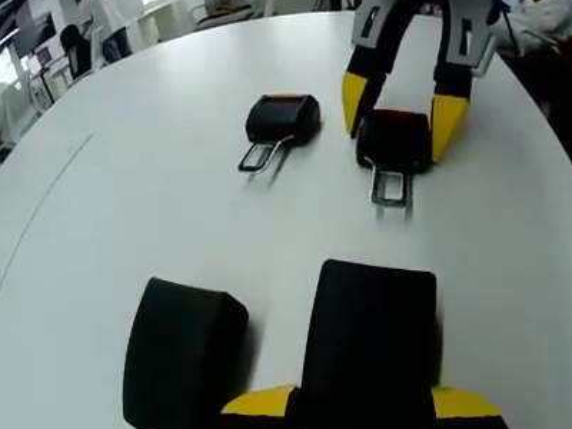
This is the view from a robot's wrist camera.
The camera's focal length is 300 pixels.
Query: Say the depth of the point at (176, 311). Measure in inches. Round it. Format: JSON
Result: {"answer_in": 5}
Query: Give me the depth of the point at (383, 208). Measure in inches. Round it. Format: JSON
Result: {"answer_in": 7}
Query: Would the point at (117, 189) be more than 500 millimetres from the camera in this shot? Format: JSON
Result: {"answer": false}
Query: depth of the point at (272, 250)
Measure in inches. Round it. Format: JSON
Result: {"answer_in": 7}
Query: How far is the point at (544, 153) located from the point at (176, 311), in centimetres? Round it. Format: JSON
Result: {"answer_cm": 29}
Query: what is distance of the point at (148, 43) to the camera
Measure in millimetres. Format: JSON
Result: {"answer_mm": 3695}
